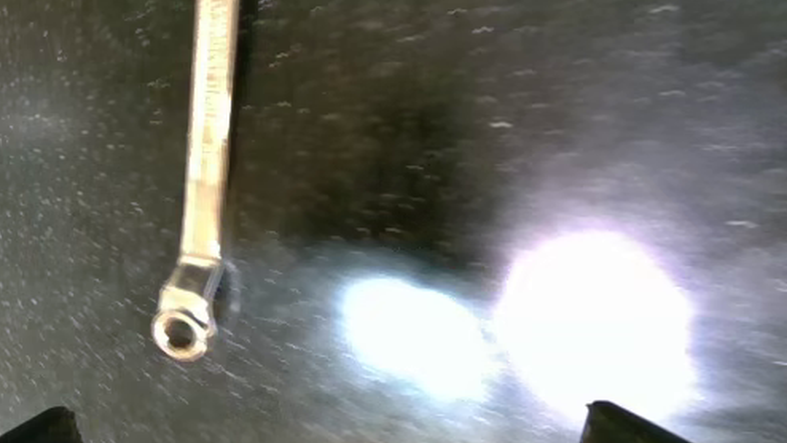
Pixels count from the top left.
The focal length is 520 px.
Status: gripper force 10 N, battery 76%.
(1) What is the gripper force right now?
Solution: The gripper force is 10 N.
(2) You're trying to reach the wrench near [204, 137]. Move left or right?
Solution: Left.
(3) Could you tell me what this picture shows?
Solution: A shiny metal wrench lies on a dark, speckled surface with two bright patches of glare beside it, and dark gripper tips poke in at the bottom corners.
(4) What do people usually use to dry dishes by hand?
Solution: A dish towel
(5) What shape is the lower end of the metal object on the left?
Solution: It is a small round ring with a hole in the middle.
